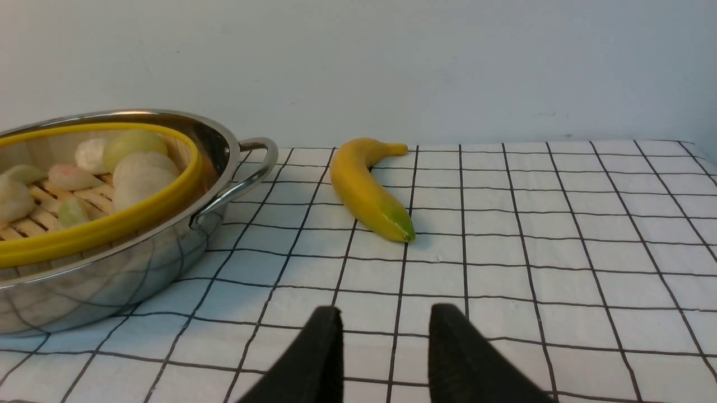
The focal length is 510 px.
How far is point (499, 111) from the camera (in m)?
0.540
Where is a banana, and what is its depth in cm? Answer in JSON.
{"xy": [367, 199], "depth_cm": 41.0}
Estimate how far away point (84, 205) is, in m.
0.393
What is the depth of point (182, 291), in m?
0.365
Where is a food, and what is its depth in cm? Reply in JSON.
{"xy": [91, 149], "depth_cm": 45.5}
